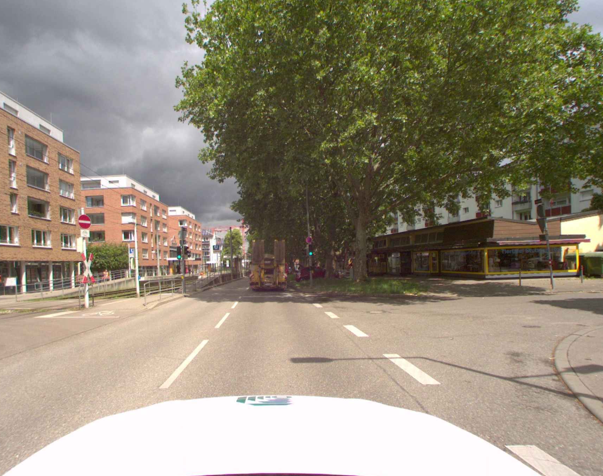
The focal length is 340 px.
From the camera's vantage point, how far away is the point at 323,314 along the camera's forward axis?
11321 millimetres

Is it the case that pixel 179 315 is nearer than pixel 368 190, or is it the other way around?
pixel 179 315

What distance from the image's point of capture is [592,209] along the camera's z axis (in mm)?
26878

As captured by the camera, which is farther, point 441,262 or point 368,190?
point 441,262

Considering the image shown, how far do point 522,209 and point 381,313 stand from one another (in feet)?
177

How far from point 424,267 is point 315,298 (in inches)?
599

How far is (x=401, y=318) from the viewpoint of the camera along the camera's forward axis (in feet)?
32.9

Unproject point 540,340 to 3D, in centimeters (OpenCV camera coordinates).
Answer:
(446, 195, 694)

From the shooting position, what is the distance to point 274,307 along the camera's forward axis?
13.2 metres

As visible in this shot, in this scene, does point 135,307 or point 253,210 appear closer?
point 135,307

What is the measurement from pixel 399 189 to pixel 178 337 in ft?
53.2

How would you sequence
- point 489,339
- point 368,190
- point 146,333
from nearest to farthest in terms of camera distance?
point 489,339
point 146,333
point 368,190

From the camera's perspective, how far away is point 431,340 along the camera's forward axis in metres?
7.02

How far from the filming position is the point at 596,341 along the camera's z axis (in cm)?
664

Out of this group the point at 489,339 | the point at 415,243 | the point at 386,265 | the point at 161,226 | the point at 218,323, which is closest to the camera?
the point at 489,339

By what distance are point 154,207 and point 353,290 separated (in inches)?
2180

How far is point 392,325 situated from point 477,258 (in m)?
19.0

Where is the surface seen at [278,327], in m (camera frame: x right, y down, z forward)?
(-0.65, 2.31, 8.74)

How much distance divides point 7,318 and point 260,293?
13502 millimetres

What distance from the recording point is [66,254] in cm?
3305

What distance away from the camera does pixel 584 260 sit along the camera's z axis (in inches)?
908

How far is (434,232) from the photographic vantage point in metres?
29.6

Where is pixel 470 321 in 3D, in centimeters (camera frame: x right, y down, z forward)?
(422, 213, 917)
